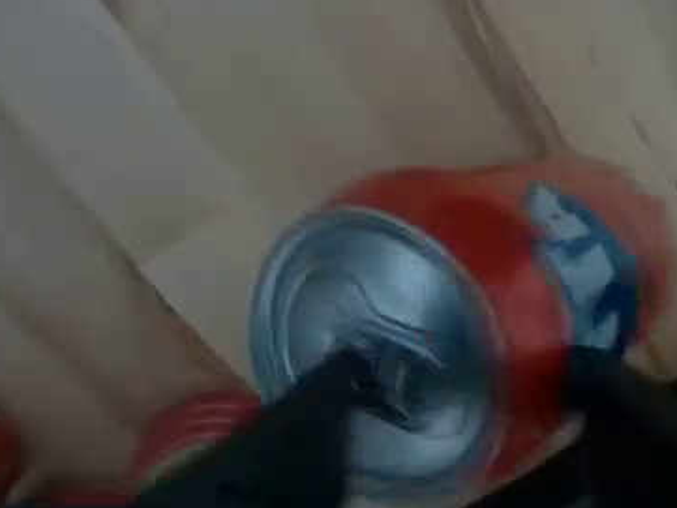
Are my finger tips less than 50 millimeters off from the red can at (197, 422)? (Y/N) N
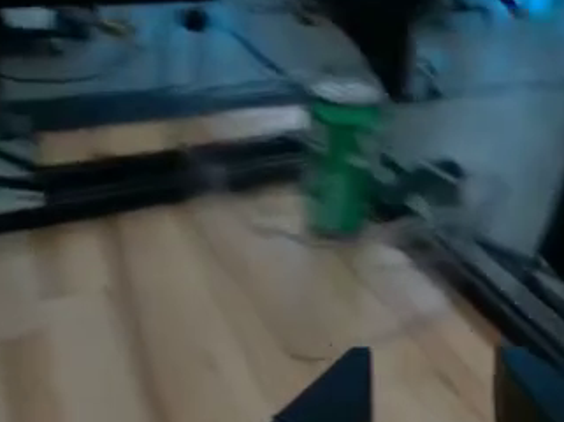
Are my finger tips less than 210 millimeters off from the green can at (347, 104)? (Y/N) N
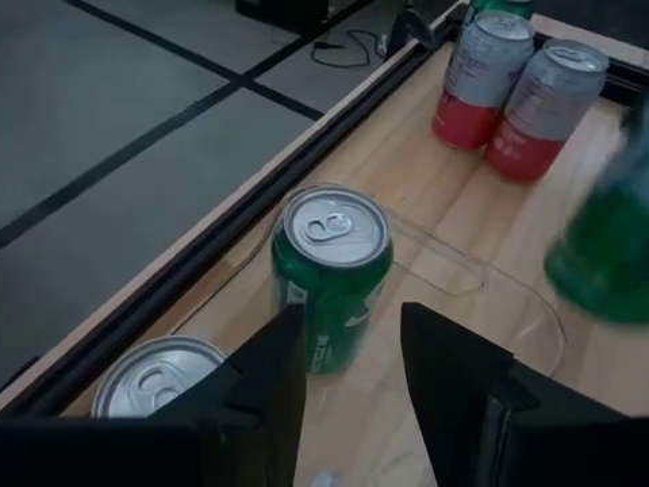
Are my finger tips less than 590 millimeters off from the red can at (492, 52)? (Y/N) Y
